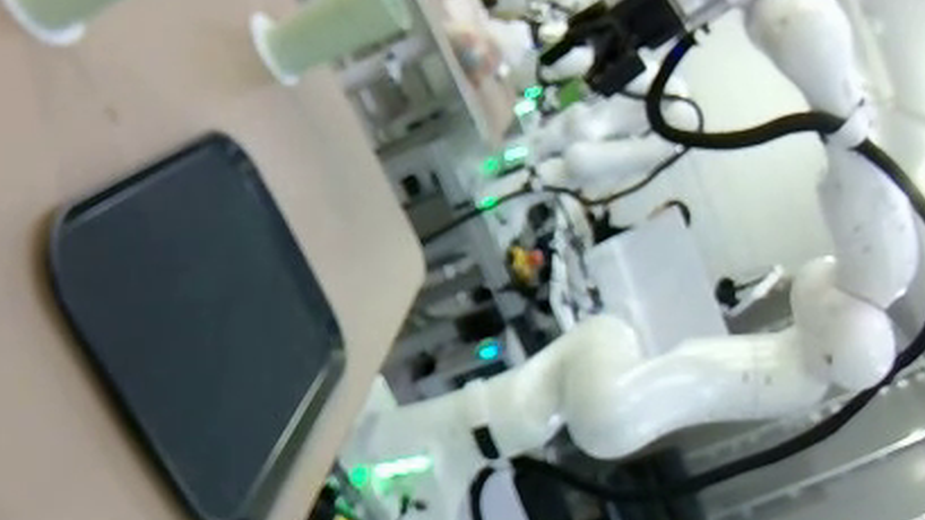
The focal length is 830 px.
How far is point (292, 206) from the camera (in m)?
0.859
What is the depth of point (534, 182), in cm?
249.1
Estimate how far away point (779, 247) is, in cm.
424.2
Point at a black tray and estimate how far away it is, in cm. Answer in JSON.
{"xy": [193, 301], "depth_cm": 62.9}
